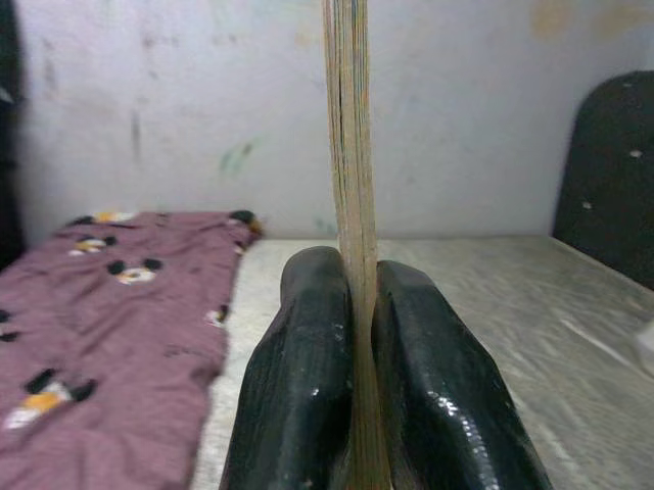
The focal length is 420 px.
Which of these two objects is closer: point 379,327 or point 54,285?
point 379,327

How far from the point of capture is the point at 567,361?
812 mm

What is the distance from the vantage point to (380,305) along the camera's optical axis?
0.08 metres

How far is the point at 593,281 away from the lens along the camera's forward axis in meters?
1.16

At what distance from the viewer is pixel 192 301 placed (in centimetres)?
95.2

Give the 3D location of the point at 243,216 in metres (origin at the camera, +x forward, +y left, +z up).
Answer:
(1.336, 0.277, 0.087)

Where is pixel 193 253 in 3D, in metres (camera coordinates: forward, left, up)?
(1.196, 0.393, -0.028)

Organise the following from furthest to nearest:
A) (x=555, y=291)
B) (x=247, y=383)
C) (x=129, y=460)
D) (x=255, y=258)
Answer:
(x=255, y=258) > (x=555, y=291) > (x=129, y=460) > (x=247, y=383)

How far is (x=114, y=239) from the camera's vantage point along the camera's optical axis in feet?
4.01

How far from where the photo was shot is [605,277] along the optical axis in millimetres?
1176

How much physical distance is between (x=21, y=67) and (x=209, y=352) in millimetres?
1080

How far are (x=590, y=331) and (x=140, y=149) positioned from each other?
1.33 metres

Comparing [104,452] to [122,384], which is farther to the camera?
[122,384]

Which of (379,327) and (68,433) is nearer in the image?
(379,327)

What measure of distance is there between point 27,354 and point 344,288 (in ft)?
3.03

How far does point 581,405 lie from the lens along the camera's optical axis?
0.70 meters

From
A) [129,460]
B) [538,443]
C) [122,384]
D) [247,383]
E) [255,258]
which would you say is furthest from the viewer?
[255,258]

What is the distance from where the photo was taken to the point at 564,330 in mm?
917

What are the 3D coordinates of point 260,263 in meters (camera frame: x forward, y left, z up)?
(1.225, 0.206, -0.059)

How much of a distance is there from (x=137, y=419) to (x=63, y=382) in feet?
0.62

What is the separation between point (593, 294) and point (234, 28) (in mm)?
1250

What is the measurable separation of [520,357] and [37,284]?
111.3 centimetres

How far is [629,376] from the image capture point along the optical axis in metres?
0.78
